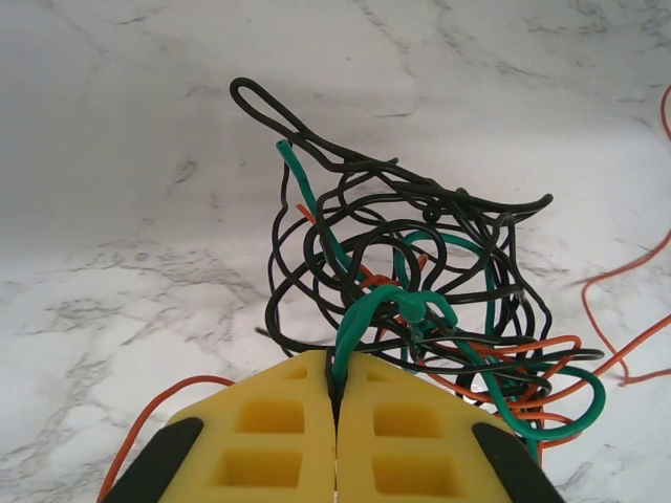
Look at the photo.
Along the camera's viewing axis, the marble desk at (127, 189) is 18.5 cm out.
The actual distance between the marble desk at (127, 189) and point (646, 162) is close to 27.2 cm.
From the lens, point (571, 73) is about 21.7 cm away.
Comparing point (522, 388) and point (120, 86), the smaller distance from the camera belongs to point (522, 388).
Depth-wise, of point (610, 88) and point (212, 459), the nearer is point (212, 459).
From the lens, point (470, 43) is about 20.8 cm away.
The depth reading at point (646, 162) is 22.6 cm.
